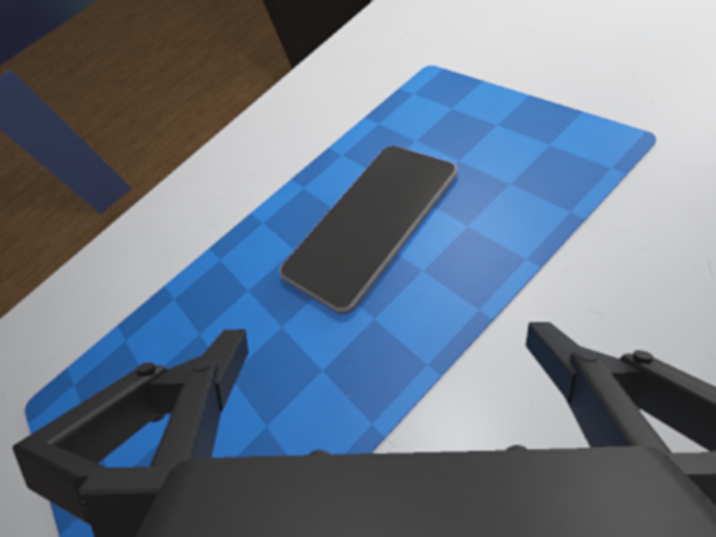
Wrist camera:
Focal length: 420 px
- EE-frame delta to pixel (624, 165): Right by 18.9 centimeters, up by 3.7 centimeters, forward by 18.9 centimeters.
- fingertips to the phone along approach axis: 19.9 centimeters.
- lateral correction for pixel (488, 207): Right.
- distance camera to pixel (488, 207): 32.0 centimeters.
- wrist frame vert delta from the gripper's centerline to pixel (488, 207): Up by 0.5 centimeters.
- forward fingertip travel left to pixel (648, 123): 21.8 centimeters.
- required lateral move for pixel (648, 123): Right.
